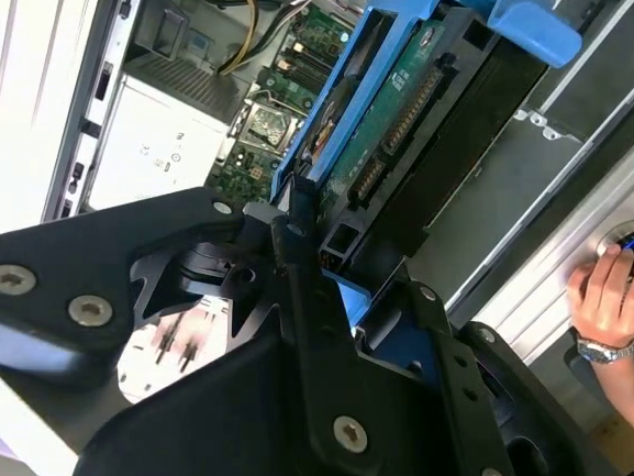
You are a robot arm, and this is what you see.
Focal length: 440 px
(1) What's the depth of point (237, 11) in this frame?
Solution: Measured from the camera, point (237, 11) is 16.2 inches away.
(2) Report the point-to-point distance between point (540, 58) and point (440, 360).
Solution: The vector from point (540, 58) to point (440, 360) has a length of 2.9 inches.
(3) Find the distance between point (540, 58) and the camera.
Solution: The camera sees point (540, 58) at a depth of 4.0 inches.
(4) Please estimate how far point (436, 108) lies from point (590, 168).
Solution: The 3D distance between point (436, 108) and point (590, 168) comes to 10.7 inches.
(5) How far do you reckon point (314, 0) is from point (237, 11)?
Solution: Straight-line distance, point (314, 0) to point (237, 11): 2.9 inches.
(6) Tell me which of point (314, 0) and point (590, 168) sits nearer to the lens.
Solution: Measured from the camera, the closer of point (314, 0) and point (590, 168) is point (590, 168).
(7) Give the depth of point (440, 360) relative to the camera.
Solution: The camera sees point (440, 360) at a depth of 3.8 inches.
(8) What distance separates point (451, 447) from the camera?
Solution: Point (451, 447) sits 3.0 inches from the camera.
